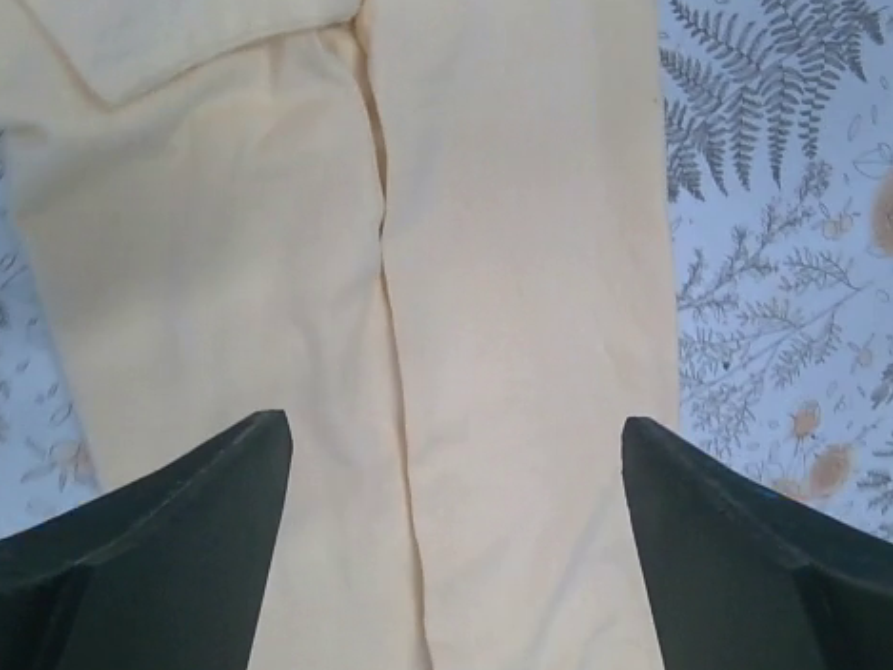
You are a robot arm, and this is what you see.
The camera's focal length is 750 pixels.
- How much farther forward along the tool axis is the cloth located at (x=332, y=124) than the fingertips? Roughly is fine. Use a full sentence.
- For the fingertips to be even with the cloth located at (x=332, y=124), the arm must advance 6 inches.
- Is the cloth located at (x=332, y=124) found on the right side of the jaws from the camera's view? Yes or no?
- No.
